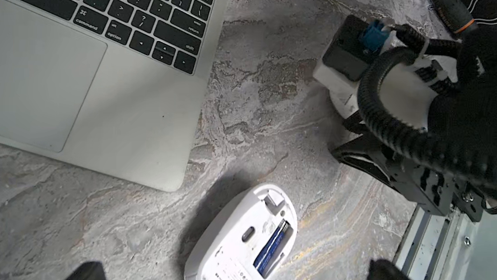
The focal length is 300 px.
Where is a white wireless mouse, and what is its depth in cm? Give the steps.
Pixel: (242, 248)
Edges: (209, 225), (273, 275)
Size in pixels = √((273 - 209)² + (275 - 225)²) = 81 px
Actual size ≈ 6.0 cm
Distance = focal length × actual size / size in pixels = 300 × 6.0 / 81 = 22.2 cm
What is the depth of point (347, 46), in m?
0.212
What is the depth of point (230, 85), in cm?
28.5
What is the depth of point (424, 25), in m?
0.479
